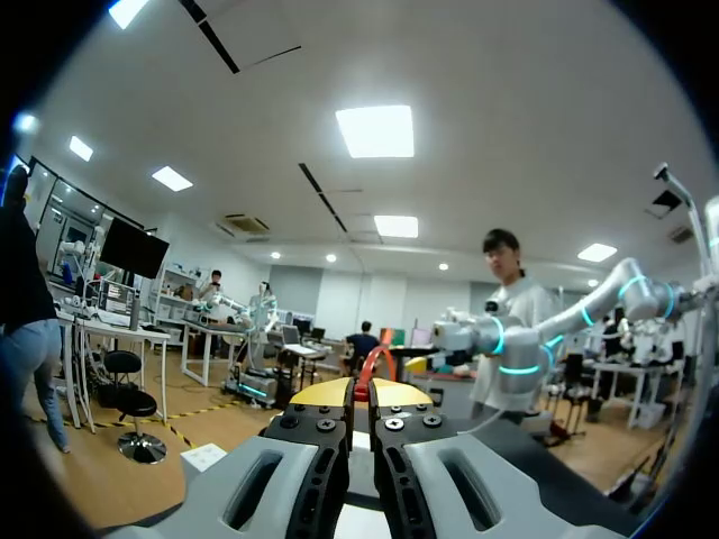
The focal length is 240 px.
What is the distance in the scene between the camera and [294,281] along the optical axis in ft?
17.48

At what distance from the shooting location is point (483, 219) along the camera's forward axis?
2.88 meters

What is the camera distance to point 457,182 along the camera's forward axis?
2.27 m

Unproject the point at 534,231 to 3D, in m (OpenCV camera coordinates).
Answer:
(2.529, -0.686, 2.856)

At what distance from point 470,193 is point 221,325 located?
3710 mm

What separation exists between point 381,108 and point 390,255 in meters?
3.08

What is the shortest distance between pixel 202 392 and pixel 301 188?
275.9 cm

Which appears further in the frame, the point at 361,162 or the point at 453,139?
the point at 361,162

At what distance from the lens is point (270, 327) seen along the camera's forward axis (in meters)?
3.06

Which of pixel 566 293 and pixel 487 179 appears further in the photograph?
pixel 566 293

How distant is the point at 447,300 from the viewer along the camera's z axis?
490.4 cm

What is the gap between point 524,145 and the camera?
4.897 ft

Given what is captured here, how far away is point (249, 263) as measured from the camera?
17.614 feet

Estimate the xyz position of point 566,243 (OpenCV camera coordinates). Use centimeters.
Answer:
(338.0, -58.1, 288.8)

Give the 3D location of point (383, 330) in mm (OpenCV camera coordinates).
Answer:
(384, 1075, 4743)

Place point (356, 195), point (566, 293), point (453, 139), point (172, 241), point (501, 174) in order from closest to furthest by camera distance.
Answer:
point (453, 139) < point (501, 174) < point (356, 195) < point (172, 241) < point (566, 293)

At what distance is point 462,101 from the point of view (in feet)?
4.19

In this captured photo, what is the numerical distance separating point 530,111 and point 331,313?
4847 millimetres

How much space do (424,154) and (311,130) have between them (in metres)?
1.05

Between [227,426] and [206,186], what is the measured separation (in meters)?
3.05

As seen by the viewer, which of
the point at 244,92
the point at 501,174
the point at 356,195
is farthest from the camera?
the point at 356,195

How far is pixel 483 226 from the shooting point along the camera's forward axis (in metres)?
3.06

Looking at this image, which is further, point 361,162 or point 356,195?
point 356,195
